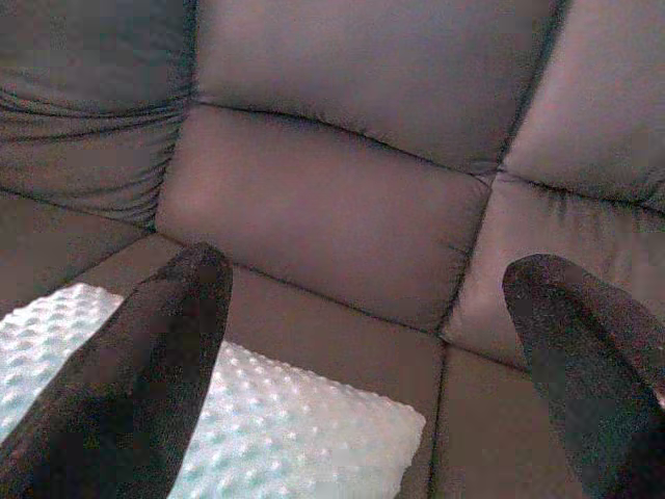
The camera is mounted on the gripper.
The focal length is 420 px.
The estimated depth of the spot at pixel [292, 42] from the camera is 60.2 centimeters.
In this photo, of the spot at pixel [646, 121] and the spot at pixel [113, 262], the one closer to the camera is the spot at pixel [646, 121].
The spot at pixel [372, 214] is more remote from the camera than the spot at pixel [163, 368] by 57.8 centimeters.
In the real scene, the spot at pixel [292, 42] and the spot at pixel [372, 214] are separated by 27.7 centimeters, point to point.
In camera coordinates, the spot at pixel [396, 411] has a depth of 43.3 centimeters.
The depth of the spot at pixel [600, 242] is 57.5 centimeters.
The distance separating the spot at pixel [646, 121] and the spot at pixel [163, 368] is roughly 64.2 centimeters.
